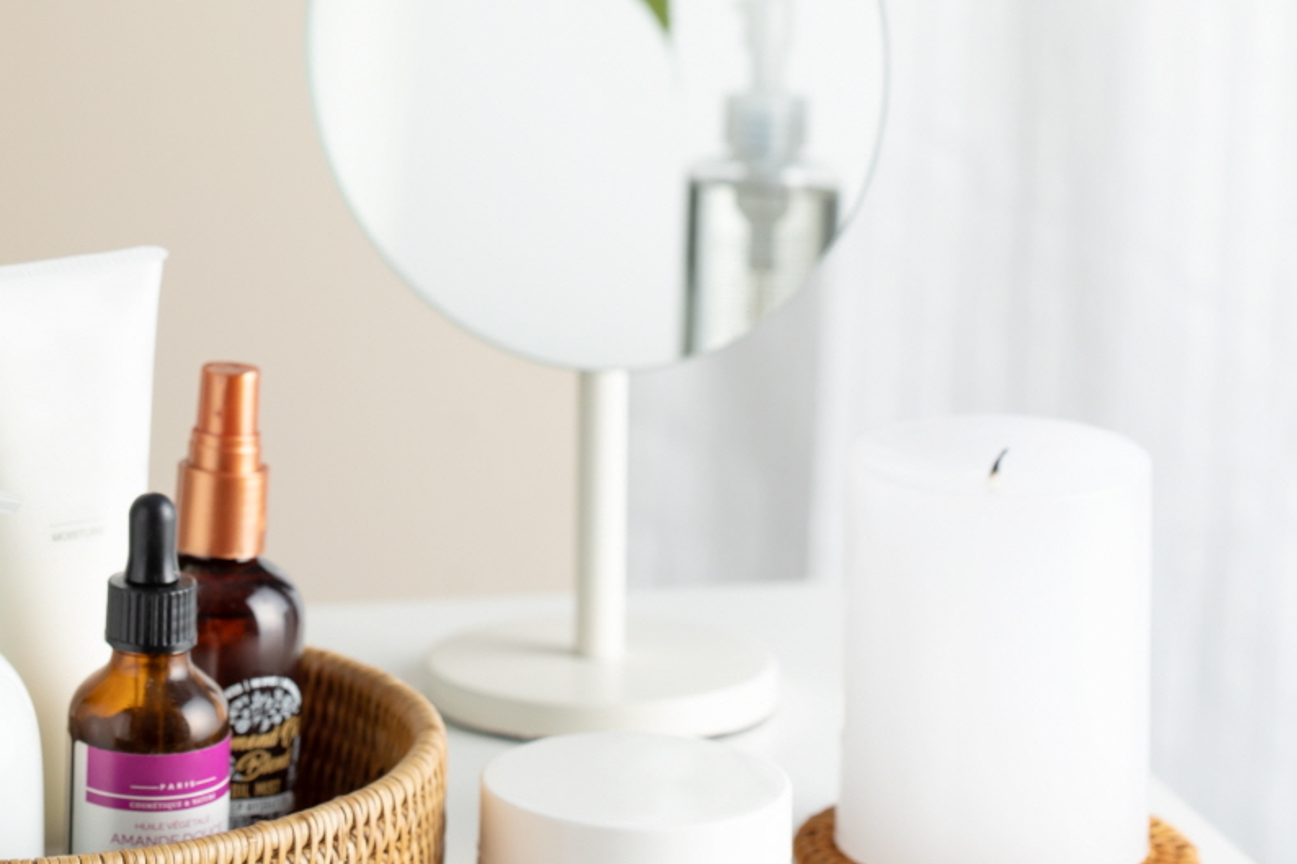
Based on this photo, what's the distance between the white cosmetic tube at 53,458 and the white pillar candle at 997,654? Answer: Approximately 1.0 ft
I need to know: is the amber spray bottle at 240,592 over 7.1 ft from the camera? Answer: No
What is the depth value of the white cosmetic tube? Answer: Approximately 4.0 ft
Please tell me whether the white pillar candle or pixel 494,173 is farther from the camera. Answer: Pixel 494,173
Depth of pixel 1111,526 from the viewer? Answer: Approximately 4.1 ft
